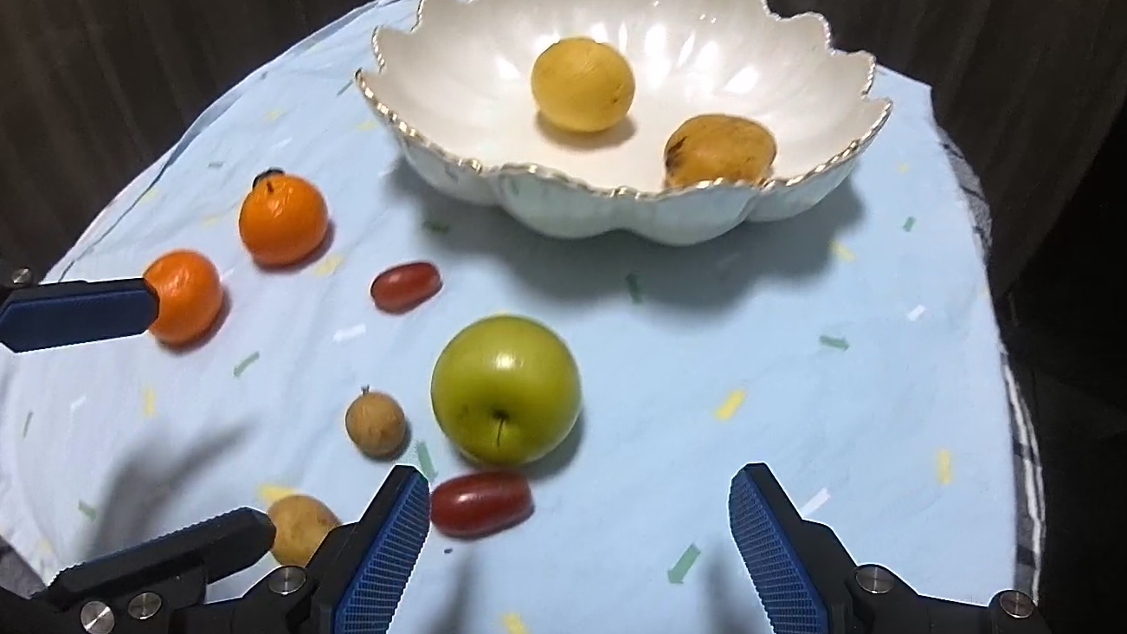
Reading the photo as a north-up map, which of the yellow fruit at pixel (582, 80) or the green apple would you reach first when walking in from its northern edge?
Answer:
The yellow fruit.
Stretching a string straight from the camera to each, which of the yellow fruit at pixel (582, 80) or the green apple needs less string?
Answer:
The green apple.
If you slide a sheet of paper up over the printed photo from its bottom edge, which of the red oblong fruit at pixel (472, 506) or the green apple gets hidden first?
Answer:
The red oblong fruit.
